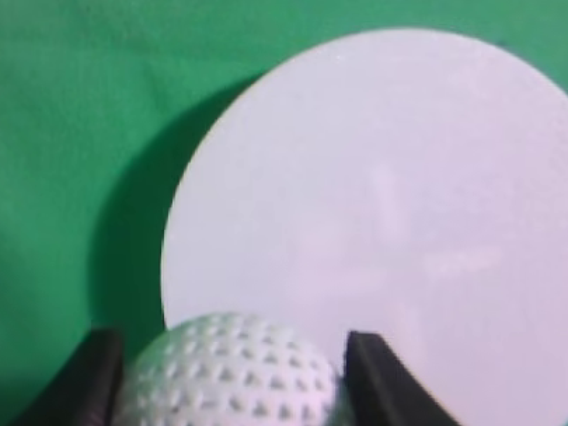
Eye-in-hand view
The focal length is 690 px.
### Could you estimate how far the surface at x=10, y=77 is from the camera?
19.1 cm

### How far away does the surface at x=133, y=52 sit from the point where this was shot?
19.0 cm

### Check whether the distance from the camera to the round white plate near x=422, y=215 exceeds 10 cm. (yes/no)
Yes

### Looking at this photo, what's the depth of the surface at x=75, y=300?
19.2 cm

